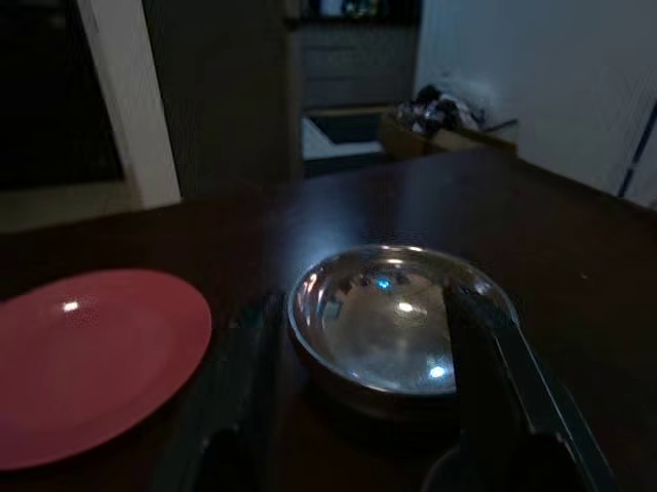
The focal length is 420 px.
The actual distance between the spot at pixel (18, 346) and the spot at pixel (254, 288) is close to 19.6 centimeters.
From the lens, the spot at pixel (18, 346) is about 34.0 centimeters away.
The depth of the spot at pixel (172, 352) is 33.8 centimeters.
